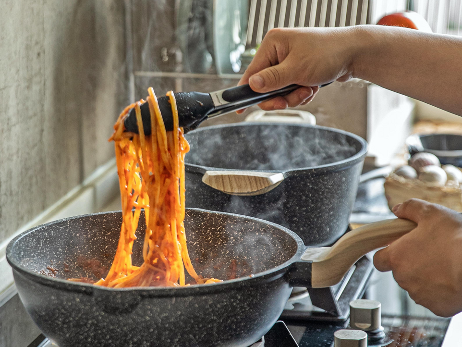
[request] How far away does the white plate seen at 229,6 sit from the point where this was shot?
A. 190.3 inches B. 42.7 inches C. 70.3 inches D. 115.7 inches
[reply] C.
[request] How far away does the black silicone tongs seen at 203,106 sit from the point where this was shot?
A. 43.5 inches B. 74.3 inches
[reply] A.
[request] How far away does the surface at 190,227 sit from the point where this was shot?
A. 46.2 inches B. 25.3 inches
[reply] A.
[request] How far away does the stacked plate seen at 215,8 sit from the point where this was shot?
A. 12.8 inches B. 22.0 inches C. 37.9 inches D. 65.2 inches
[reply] D.
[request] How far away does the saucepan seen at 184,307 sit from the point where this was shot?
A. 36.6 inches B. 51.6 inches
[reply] A.
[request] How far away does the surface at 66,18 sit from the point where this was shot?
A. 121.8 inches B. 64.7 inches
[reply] B.
